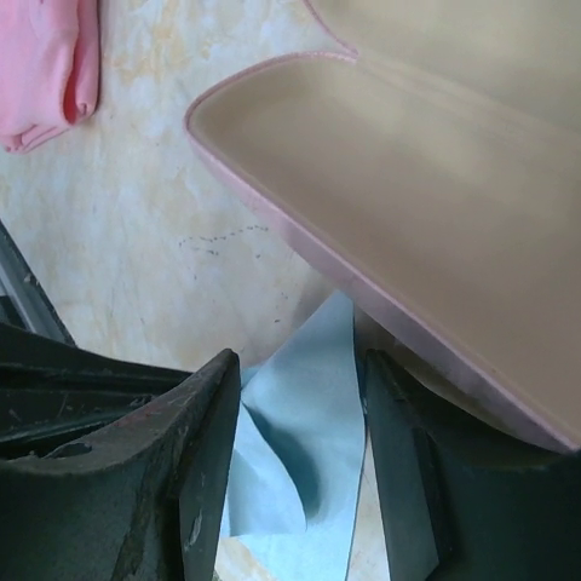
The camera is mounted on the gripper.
<question>What distance along the pointing axis separates the jaws from the pink cloth at <39, 42>? Report lengths in meters. Number only.</question>
<answer>0.222</answer>
<question>Is the pink cloth at <39, 42> left or right of the robot hand?</question>
<answer>left</answer>
<question>How far is the light blue cloth at <299, 447> from where the fingertips are? Report lengths in meters. Number only.</question>
<answer>0.047</answer>
